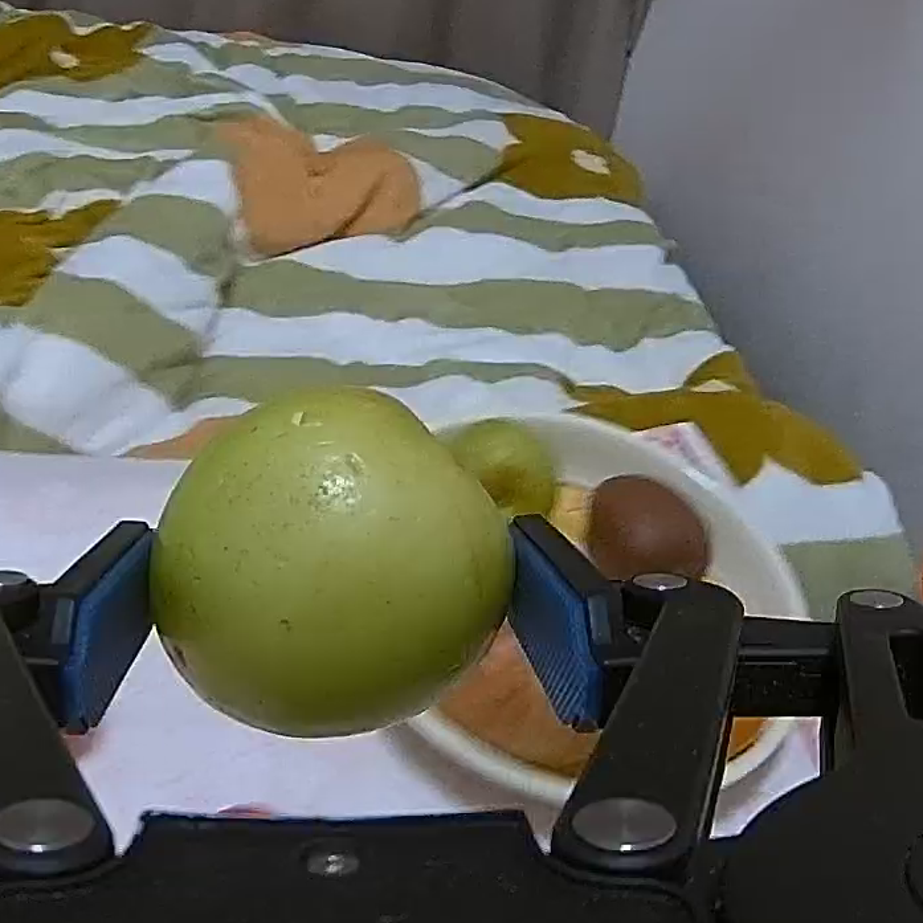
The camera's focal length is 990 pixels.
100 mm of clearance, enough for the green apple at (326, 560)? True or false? True.
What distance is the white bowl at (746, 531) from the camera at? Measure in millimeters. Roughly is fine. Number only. 407
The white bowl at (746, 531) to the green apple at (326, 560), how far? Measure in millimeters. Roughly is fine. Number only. 344
